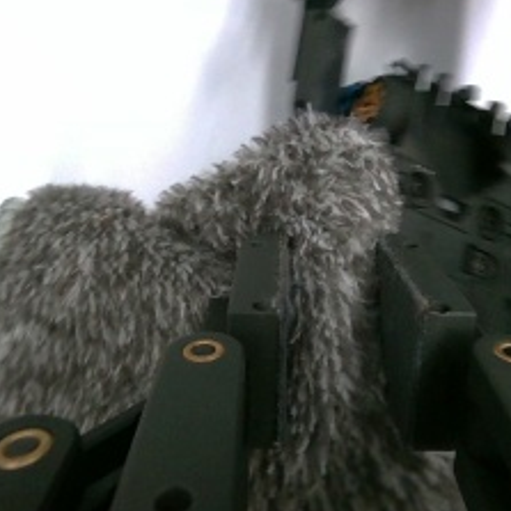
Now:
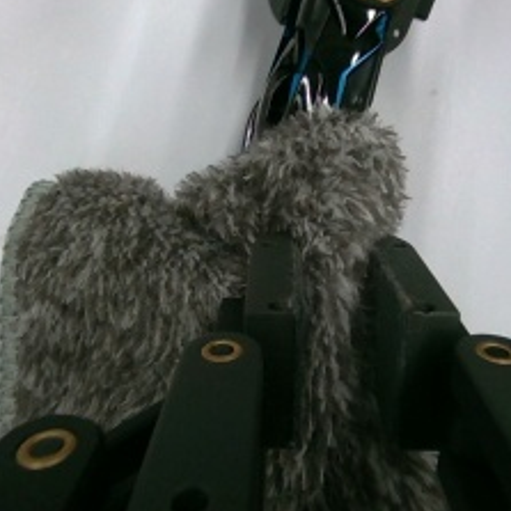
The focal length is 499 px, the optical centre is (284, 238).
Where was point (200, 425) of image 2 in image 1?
on the gripper
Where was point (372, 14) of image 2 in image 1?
moved
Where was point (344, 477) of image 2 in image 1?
moved
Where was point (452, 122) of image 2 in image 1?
hidden
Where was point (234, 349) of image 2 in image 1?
on the gripper
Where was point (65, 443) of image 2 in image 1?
on the gripper
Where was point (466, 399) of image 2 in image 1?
on the gripper
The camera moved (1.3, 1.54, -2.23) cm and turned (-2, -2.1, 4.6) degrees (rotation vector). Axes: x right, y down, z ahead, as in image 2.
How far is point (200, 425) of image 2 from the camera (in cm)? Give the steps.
Same point in image 1: it moves with the camera, so can't triangulate
Depth ≈ 5.5 cm
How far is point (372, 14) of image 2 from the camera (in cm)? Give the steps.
Same point in image 1: it moved, so can't triangulate
Depth ≈ 14.8 cm
